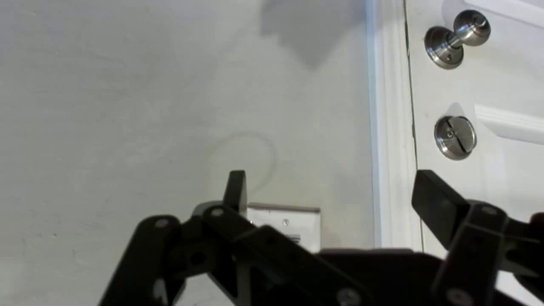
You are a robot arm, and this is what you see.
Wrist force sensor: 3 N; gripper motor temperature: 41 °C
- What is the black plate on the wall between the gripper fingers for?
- The plate is white, not black; it looks like a switch plate.
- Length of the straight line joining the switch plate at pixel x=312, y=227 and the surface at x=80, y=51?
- 29.0 cm
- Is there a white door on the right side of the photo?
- Yes, part of a white door is visible on the right.
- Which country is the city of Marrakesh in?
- Morocco
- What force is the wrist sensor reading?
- 3 N
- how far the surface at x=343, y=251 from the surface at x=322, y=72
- 31.0 cm
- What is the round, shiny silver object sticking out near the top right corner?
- A door knob
